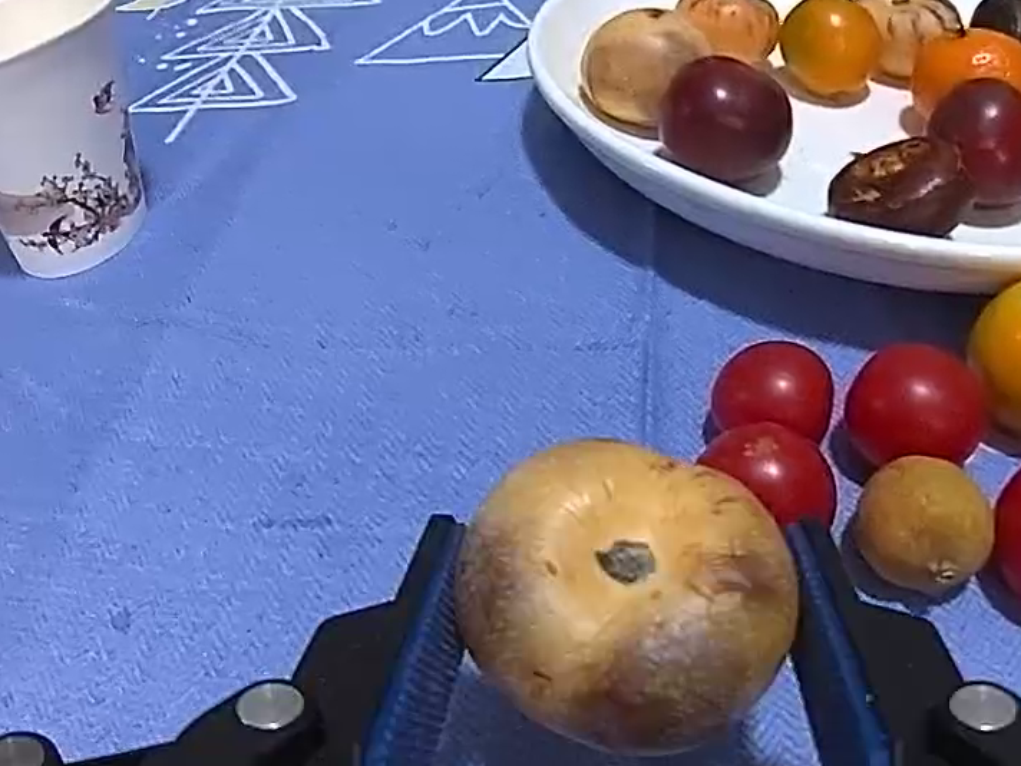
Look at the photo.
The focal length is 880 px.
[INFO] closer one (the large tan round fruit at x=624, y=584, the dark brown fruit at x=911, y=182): the large tan round fruit
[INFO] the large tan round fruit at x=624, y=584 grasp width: 42 mm
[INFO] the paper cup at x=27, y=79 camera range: 202 mm
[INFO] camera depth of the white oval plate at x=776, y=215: 206 mm
